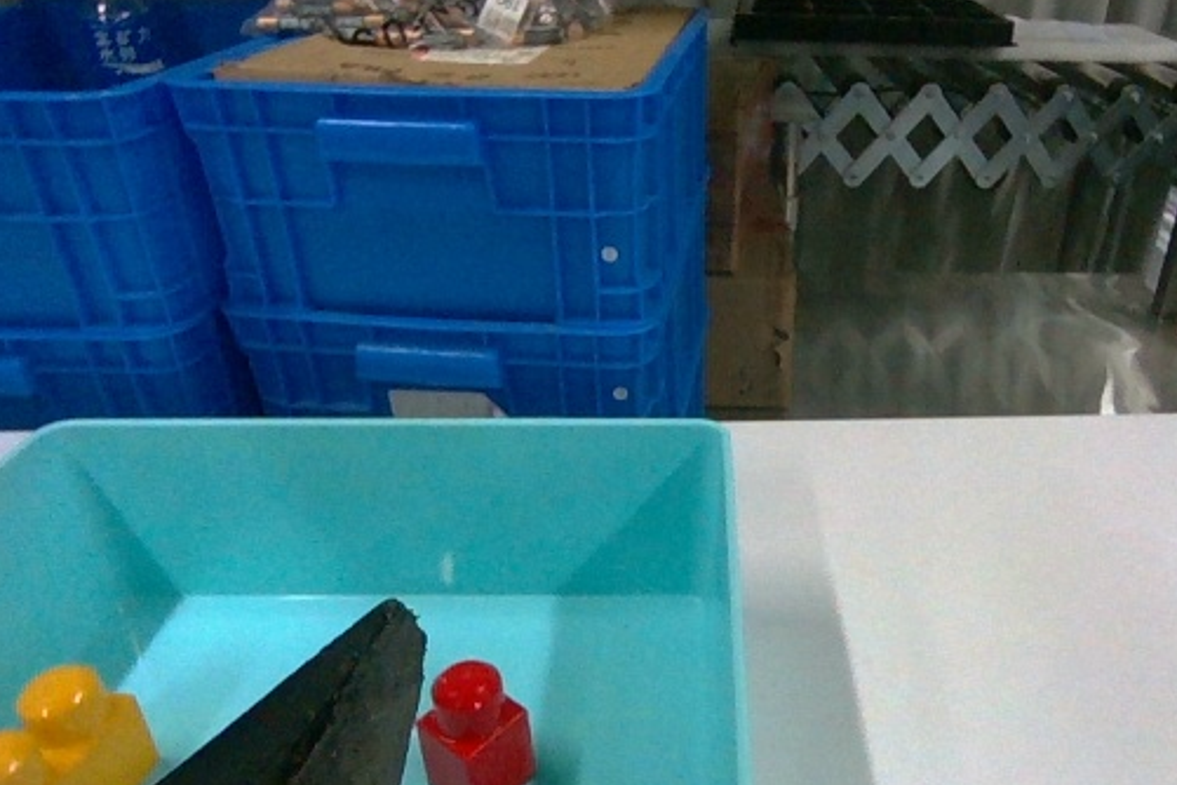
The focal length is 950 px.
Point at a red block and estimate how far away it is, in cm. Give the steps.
Pixel: (473, 736)
Edge pixels: (428, 779), (515, 700)
Apparent size = sqrt((515 - 428)^2 + (779 - 700)^2) = 118 px
Physical size: about 4.7 cm
Distance = focal length * physical size / apparent size = 950 * 4.7 / 118 = 37.8 cm
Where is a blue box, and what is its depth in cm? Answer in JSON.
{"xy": [186, 558], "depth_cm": 46.5}
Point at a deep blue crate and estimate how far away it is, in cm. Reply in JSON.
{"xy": [384, 200], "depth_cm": 62.3}
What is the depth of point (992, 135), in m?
1.52
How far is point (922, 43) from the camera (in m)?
1.55
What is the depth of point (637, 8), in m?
0.91
